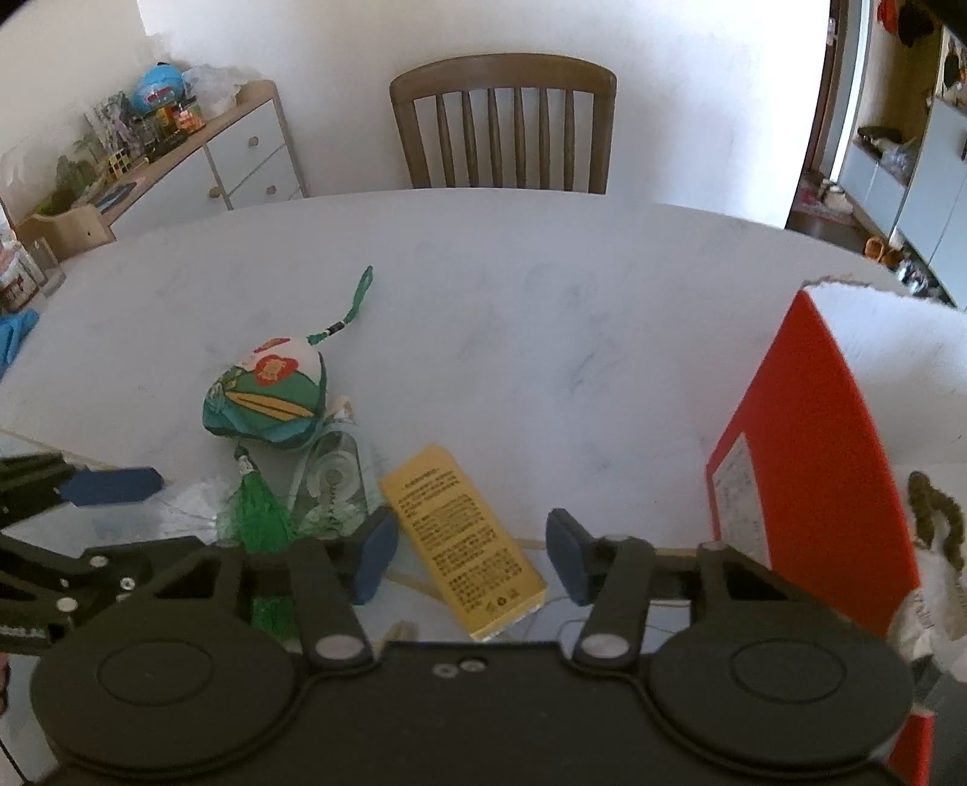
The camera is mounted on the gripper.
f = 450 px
Any idea how far the yellow box near [465, 539] is from the red box near [809, 483]?
A. 21.9 cm
B. 41.3 cm
C. 11.6 cm
C. 11.6 cm

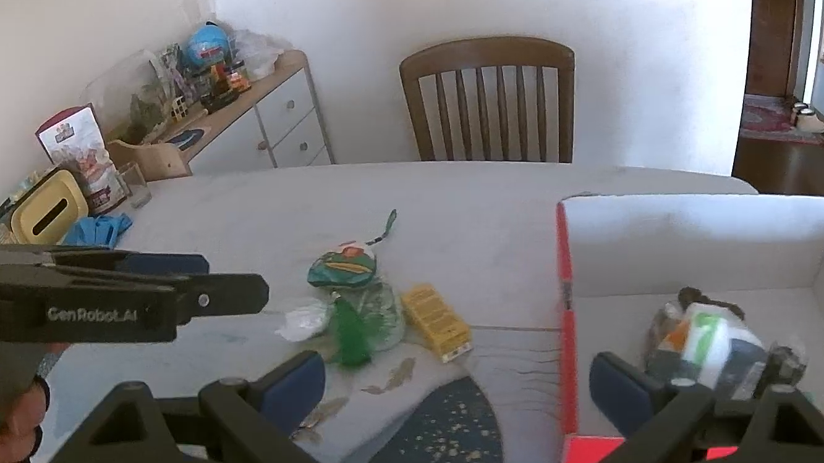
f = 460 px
Any idea how far the green tassel near [350, 337] is from the yellow box near [434, 323]?
A. 2.0 cm
B. 3.2 cm
C. 7.9 cm
D. 5.0 cm
C. 7.9 cm

